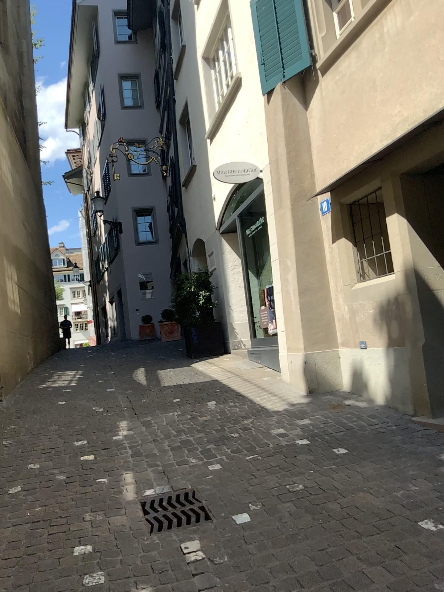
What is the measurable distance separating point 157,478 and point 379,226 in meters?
3.08

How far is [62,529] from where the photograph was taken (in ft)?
9.25

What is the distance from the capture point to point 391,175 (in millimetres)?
4480

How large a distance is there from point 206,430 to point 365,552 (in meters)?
2.27

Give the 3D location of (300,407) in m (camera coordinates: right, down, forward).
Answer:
(0.78, 1.14, 4.97)

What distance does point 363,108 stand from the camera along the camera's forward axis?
470 centimetres

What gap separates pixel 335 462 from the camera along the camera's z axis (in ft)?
11.3

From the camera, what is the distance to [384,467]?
3275mm

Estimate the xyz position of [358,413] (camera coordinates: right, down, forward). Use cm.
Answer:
(124, 109, 450)

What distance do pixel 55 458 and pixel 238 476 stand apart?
1.59m

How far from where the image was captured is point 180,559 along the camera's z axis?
2463 millimetres

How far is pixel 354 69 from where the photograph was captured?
490 centimetres

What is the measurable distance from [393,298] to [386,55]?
216cm

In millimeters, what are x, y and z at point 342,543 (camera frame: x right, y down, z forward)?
(591, 1233, 2439)

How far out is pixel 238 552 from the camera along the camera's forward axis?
8.14 ft

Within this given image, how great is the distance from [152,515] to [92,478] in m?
0.79

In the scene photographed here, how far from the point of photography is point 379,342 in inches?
186
